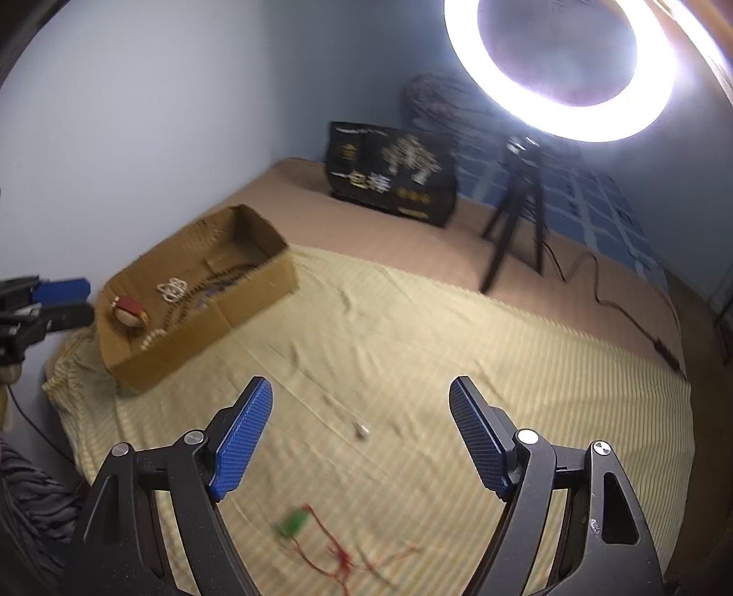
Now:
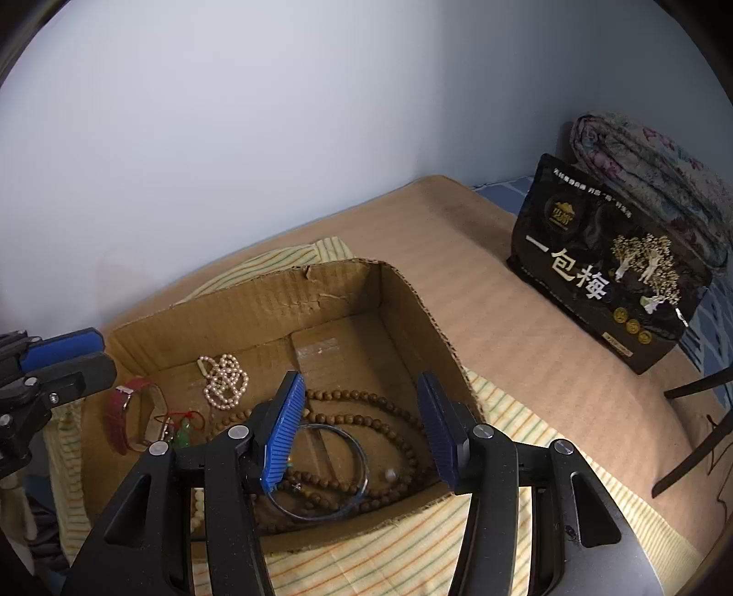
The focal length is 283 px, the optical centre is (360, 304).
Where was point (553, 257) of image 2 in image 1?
[350, 178]
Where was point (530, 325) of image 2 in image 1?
[343, 219]
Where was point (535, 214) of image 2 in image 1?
[334, 158]
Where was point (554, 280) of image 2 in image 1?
[358, 192]
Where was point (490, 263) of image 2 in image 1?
[322, 198]
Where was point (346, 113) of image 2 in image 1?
[215, 135]
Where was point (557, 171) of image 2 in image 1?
[337, 128]
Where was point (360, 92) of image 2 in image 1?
[221, 120]
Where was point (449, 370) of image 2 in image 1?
[270, 230]
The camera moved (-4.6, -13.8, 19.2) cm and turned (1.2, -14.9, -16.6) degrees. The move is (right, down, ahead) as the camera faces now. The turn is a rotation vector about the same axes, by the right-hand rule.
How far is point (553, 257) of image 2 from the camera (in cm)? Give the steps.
Same point in image 1: (350, 178)
Lens distortion: too large to triangulate
Depth ≈ 25.0 cm
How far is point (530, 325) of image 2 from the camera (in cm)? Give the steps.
Same point in image 1: (343, 219)
Lens distortion: too large to triangulate
Depth ≈ 25.2 cm
